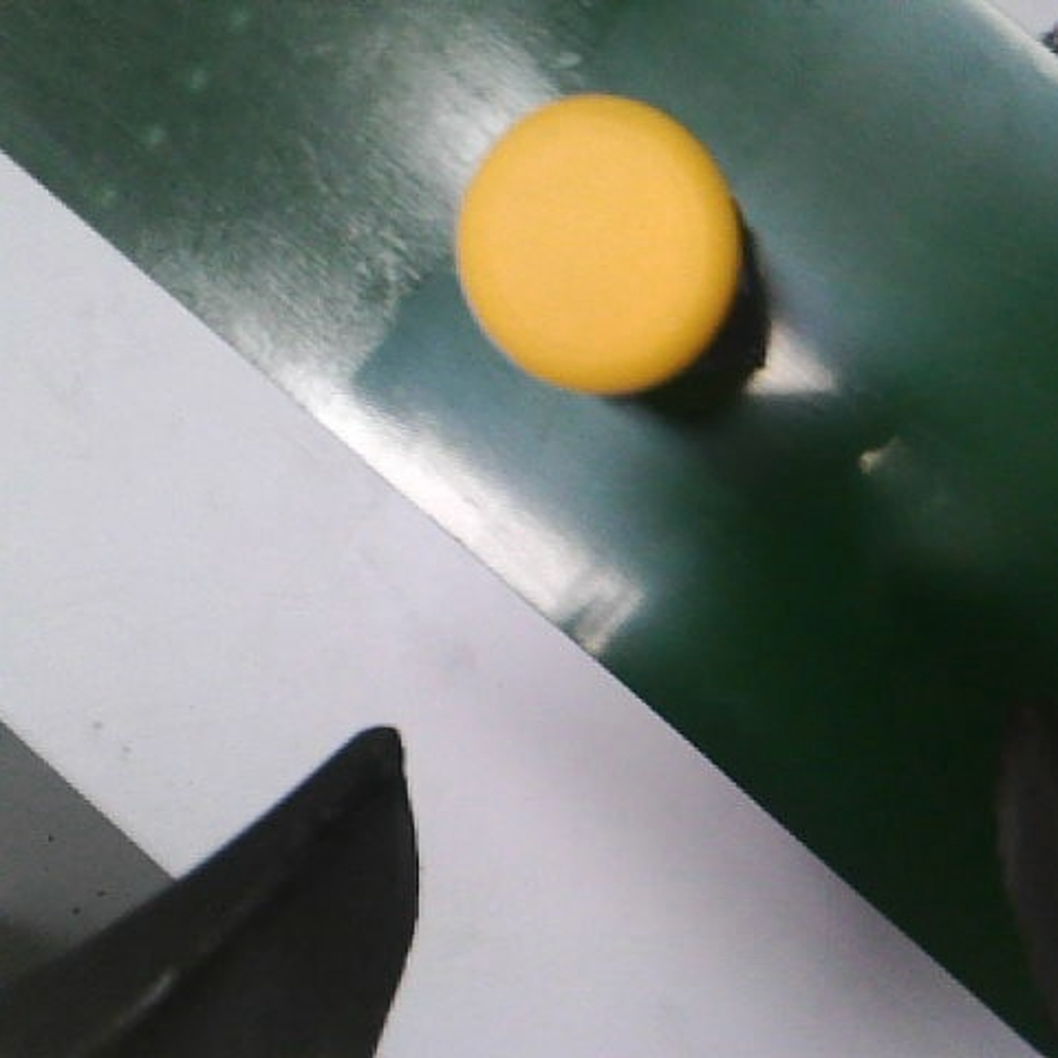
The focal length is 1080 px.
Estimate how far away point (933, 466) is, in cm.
21.3
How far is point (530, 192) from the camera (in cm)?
12.0
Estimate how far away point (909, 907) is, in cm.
22.0
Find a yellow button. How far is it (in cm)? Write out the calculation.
Pixel: (600, 225)
Opposite edges: (497, 143), (703, 349)
Size in pixels = sqrt((703 - 497)**2 + (349 - 143)**2) = 291 px
Real size ~ 3.2 cm
Depth = focal length * real size / size in pixels = 1080 * 3.2 / 291 = 11.9 cm
